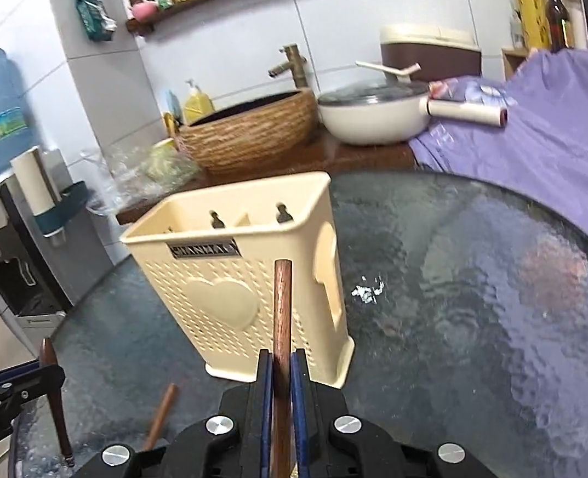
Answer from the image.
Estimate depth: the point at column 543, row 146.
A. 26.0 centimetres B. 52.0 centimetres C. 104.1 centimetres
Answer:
B
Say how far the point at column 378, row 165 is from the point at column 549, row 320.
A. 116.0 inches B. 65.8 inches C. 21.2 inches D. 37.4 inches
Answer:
C
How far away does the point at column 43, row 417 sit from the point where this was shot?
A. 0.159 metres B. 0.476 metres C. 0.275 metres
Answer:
C
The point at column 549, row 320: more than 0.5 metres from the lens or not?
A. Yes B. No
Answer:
B
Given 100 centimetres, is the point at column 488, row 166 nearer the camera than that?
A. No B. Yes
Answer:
B
